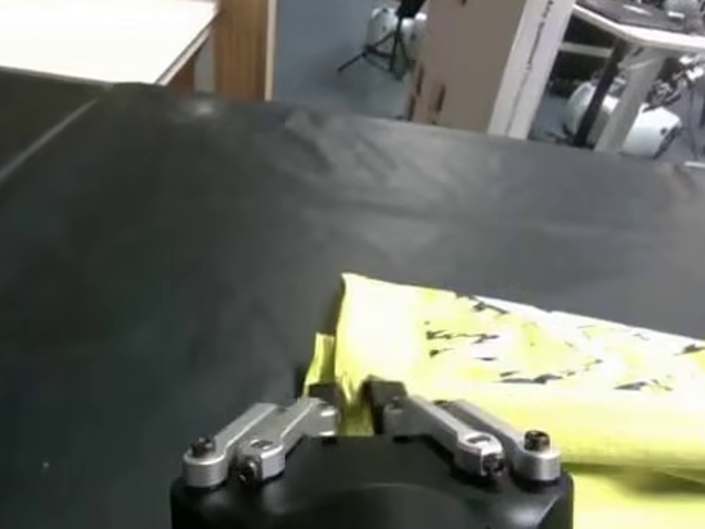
- depth from camera for the shirt at pixel <580, 370>
Report lengths in m.
- ~0.290 meters.
- Compute the depth of the surface at <655, 62> in camera coordinates. Report lengths in m.
- ~1.409 meters.
- What distance is the surface at <218, 304> from the camera at in m?
- ~0.315 meters.
- depth from camera for the surface at <6, 250>
Report lengths in m.
- ~0.321 meters.
- Find the distance between the surface at <278, 206> and the camera. Report lengths in m.
- ~0.414 meters.
- What's the distance to the surface at <36, 295> from the camera position in m?
- ~0.296 meters.
- Can you tell how far the surface at <235, 106> is from the camera in m?
- ~0.558 meters.
